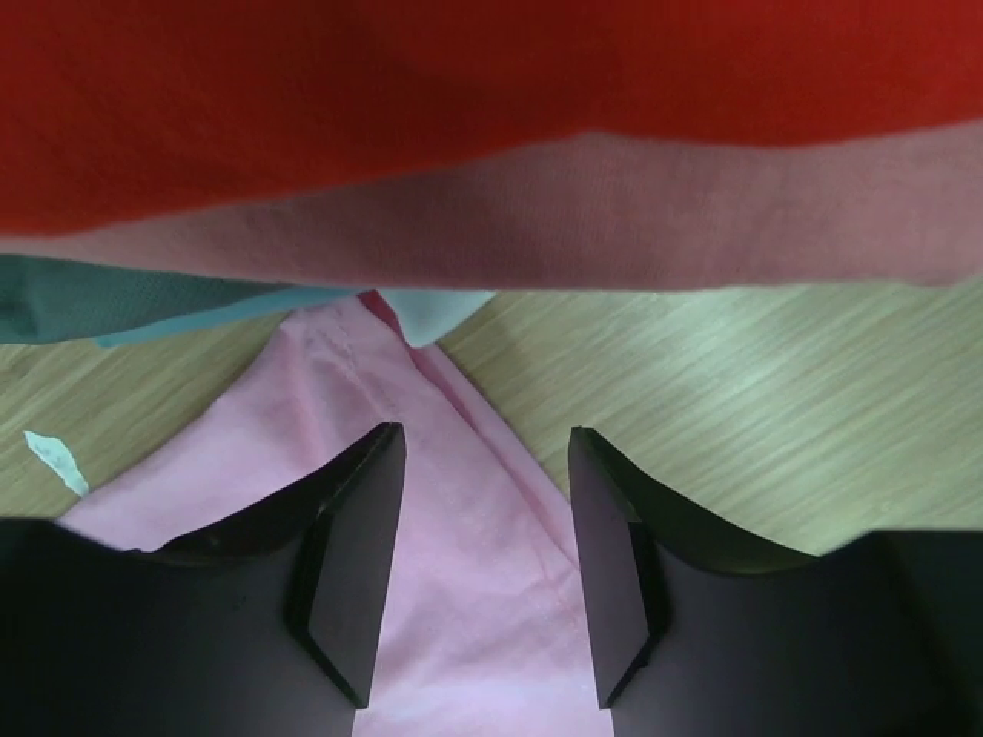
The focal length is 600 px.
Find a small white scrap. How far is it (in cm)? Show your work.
Location: (52, 452)
Opposite edges: (34, 433), (88, 488)
Apparent span = √((88 - 34)² + (488 - 433)²) = 77 px
Actual span ≈ 2.4 cm
Distance = focal length × actual span / apparent span = 600 × 2.4 / 77 = 18.7 cm
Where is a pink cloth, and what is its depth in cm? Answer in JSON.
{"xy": [592, 211], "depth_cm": 7.8}
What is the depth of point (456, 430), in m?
0.192
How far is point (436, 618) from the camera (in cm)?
21.2
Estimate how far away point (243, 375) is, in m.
0.187
